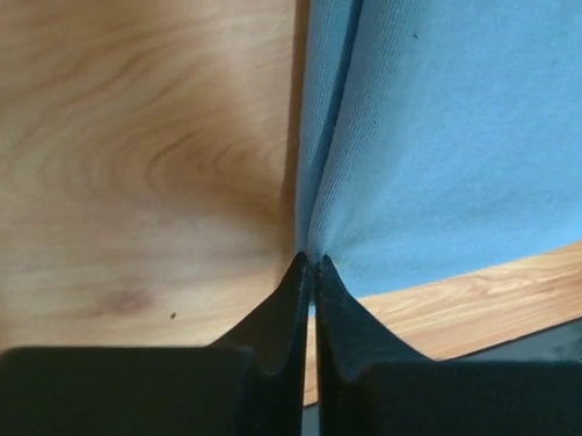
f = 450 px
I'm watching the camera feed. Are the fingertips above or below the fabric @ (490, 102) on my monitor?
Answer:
below
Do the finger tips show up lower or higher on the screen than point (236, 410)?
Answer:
higher
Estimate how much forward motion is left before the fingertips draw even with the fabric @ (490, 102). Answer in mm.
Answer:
32 millimeters
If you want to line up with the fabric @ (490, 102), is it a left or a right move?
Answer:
right
